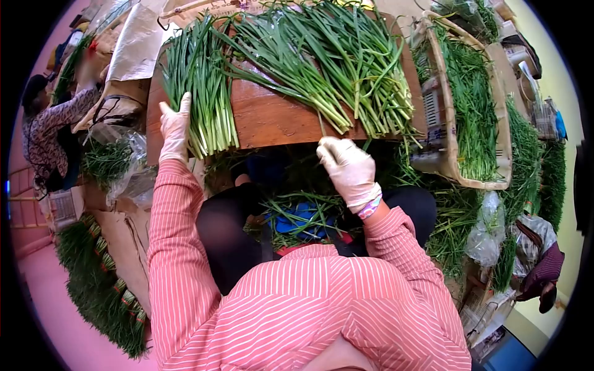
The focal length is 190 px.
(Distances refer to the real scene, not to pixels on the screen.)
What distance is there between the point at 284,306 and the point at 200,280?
127 mm

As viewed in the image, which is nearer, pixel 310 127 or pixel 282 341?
pixel 282 341

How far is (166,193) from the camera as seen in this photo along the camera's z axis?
10.35 inches

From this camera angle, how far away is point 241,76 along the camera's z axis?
1.251ft

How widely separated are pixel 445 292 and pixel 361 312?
0.517 ft

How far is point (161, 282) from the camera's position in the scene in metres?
0.175

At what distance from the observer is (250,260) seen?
1.285 feet

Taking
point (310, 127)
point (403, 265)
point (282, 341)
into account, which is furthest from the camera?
point (310, 127)

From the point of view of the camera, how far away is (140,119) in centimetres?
77.4

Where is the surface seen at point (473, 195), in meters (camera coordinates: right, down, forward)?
(0.965, 0.043, 0.716)

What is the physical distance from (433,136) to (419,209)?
1.088 feet

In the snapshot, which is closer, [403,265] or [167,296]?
[167,296]

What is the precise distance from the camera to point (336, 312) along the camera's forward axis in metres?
0.171

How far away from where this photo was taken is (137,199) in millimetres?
748

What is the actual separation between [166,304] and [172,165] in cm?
23.2

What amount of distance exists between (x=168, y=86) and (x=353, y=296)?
1.979ft

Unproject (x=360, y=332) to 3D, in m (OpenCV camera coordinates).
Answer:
(0.064, 0.150, 0.147)

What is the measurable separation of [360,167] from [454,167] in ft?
1.181

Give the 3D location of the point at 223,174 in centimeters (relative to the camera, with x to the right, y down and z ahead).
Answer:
(-32.7, -5.9, 77.0)

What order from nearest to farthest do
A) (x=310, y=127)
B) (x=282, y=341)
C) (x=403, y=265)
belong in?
1. (x=282, y=341)
2. (x=403, y=265)
3. (x=310, y=127)

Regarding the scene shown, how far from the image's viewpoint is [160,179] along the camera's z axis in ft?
0.872

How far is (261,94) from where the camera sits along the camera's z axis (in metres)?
0.388
